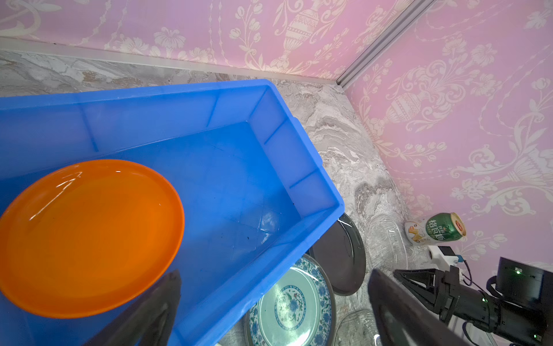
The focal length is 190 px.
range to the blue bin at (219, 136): 35 centimeters.
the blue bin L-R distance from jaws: 9 centimeters to the left.
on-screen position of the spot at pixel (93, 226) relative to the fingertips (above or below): Above.
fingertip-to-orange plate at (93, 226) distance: 22 centimeters.
